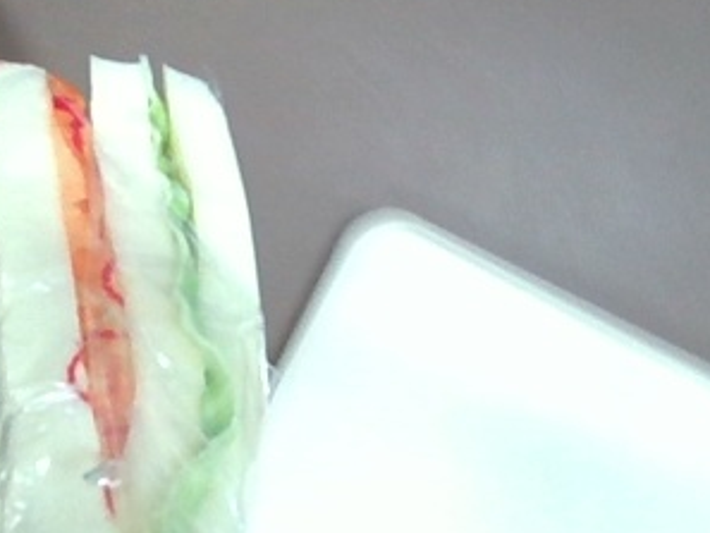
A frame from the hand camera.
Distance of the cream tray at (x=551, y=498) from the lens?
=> roughly 61.7 cm
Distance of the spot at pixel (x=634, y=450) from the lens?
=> roughly 62.4 cm
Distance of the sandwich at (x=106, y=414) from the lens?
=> roughly 12.5 cm
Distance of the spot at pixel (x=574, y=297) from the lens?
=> roughly 60.8 cm
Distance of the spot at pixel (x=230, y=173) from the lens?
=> roughly 15.2 cm
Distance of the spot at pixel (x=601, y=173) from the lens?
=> roughly 60.4 cm
